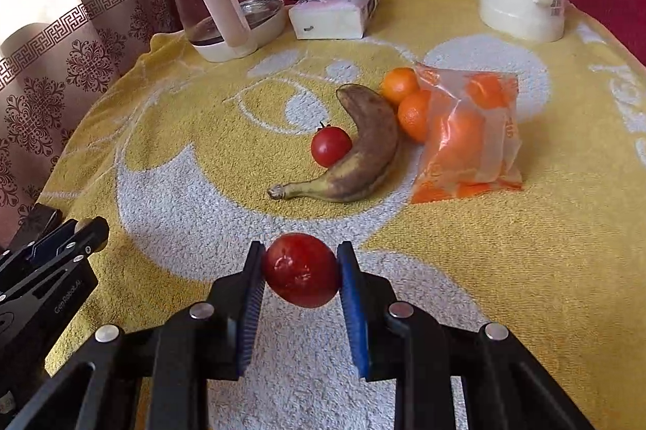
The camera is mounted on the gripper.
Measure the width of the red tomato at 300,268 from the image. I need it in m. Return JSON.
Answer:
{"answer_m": 0.030}
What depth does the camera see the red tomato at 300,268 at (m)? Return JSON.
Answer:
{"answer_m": 0.107}
